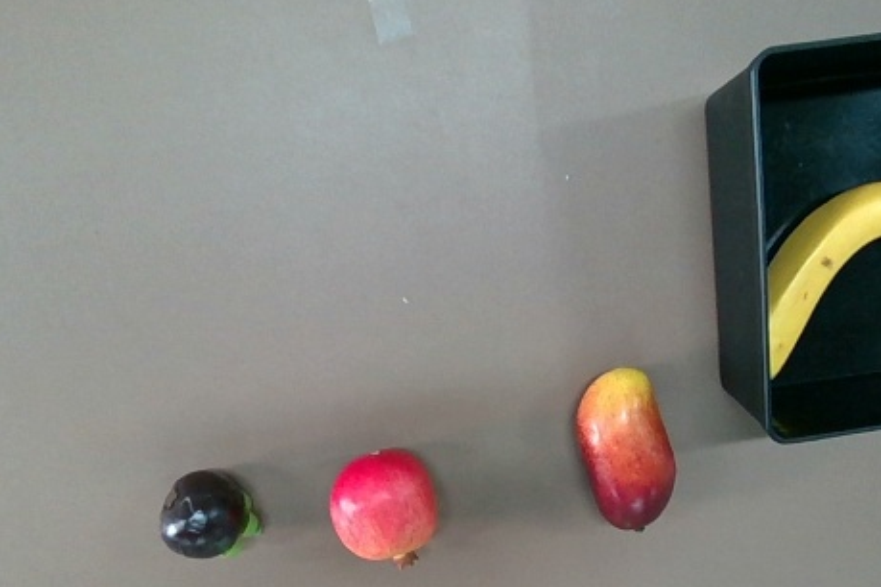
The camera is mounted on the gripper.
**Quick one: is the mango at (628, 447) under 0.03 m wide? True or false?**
False.

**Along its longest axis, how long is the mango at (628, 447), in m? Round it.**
0.11 m.

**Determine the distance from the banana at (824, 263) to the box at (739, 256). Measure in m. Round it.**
0.08 m.

